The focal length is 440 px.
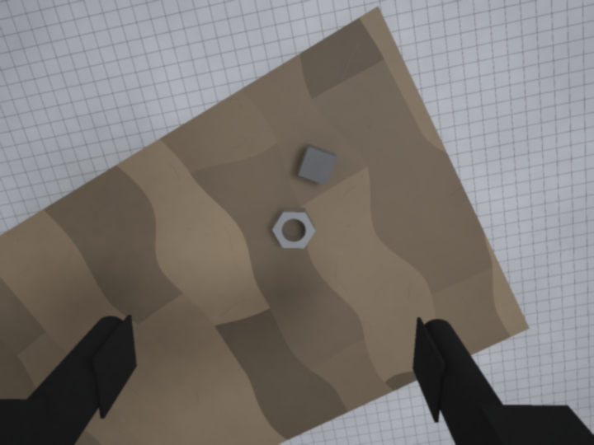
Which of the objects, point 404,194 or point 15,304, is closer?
point 404,194

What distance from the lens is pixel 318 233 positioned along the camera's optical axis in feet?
1.027

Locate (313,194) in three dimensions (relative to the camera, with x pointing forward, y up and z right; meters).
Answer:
(0.305, 0.020, 0.011)

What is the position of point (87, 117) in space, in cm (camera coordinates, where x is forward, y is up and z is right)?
(29.3, 7.1, -14.0)

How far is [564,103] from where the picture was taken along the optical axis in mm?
289

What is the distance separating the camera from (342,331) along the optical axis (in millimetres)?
336

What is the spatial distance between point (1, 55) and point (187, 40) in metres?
0.122

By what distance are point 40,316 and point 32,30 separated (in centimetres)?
20.4

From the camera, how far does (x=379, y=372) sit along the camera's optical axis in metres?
0.346

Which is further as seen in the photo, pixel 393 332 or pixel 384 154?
pixel 393 332

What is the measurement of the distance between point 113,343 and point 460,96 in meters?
0.253

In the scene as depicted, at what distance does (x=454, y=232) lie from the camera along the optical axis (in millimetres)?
313

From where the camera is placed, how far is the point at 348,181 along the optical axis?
0.302 m

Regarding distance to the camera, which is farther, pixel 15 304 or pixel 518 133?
pixel 15 304

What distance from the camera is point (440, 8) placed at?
27.3cm

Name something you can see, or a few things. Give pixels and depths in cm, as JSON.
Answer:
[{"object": "nut", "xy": [290, 239], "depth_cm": 30.5}, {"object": "cube", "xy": [317, 164], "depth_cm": 27.9}]

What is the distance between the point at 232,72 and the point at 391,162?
0.122m

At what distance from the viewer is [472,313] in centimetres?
33.1
